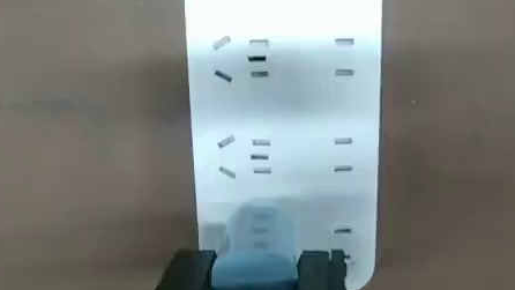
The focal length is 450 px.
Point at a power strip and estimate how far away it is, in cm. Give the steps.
Location: (286, 104)
Edges: (188, 71), (380, 71)
Span in the image = 380 − 188 = 192 px
Actual span ≈ 7.8 cm
Depth = focal length × actual span / span in the image = 450 × 7.8 / 192 = 18.3 cm
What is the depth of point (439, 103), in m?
0.209
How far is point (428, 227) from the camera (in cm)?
22.3
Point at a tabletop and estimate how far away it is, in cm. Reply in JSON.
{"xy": [51, 140], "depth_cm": 20.8}
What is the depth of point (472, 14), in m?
0.201
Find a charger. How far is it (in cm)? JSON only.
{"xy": [256, 285], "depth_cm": 12.8}
